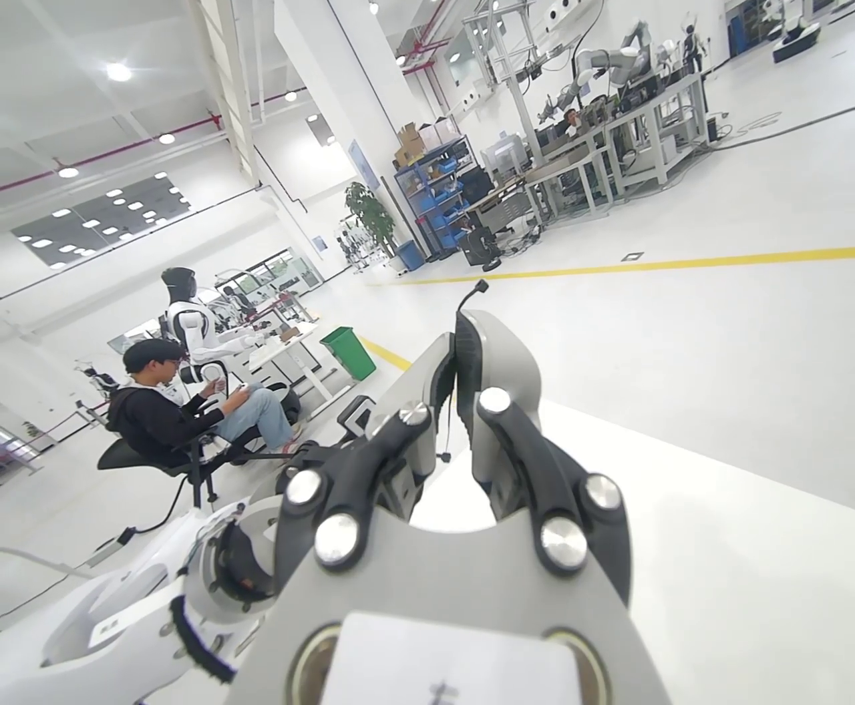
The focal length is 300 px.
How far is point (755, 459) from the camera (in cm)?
87.5
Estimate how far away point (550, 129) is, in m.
3.795
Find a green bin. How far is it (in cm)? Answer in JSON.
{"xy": [343, 341], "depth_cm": 250.8}
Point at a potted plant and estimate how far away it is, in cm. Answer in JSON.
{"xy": [363, 204], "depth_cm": 536.0}
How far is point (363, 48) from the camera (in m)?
4.646
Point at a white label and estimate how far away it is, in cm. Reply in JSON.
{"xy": [387, 659], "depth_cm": 4.5}
